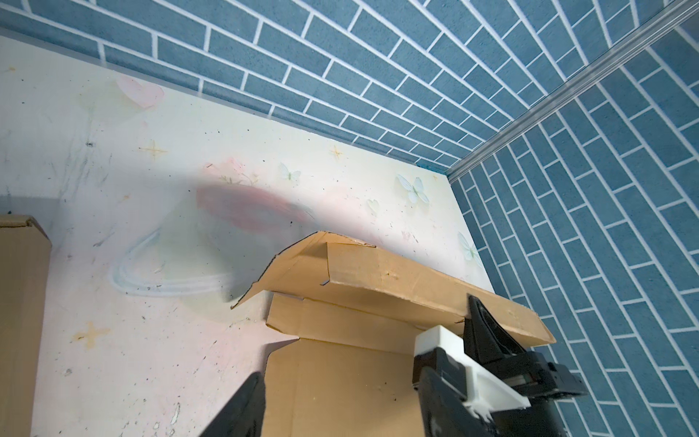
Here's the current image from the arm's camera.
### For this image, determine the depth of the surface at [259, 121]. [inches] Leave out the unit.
17.8

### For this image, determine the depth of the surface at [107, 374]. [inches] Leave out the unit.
9.0

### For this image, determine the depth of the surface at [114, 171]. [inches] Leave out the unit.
11.6

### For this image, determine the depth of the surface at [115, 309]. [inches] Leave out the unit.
9.8

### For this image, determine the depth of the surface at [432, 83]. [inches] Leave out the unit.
20.5

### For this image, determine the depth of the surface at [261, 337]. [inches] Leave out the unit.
12.3

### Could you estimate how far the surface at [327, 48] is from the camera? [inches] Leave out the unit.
16.2

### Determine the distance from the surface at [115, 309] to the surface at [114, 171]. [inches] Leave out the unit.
6.2

